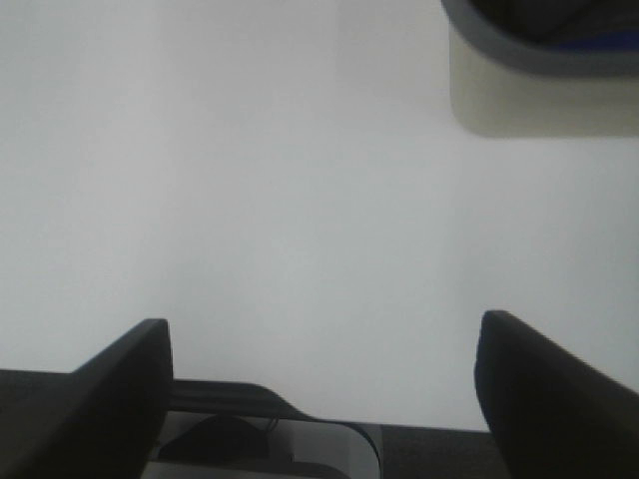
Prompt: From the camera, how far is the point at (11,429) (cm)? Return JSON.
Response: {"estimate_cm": 7.2}

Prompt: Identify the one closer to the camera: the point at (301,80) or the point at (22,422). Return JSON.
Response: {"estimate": "point at (22,422)"}

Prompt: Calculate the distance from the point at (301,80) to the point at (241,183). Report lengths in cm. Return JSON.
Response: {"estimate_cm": 10.3}

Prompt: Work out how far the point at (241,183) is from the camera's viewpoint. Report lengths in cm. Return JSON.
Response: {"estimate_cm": 43.5}

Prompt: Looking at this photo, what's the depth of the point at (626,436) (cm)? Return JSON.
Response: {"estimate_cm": 6.9}

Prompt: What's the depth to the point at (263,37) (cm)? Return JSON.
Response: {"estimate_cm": 44.2}

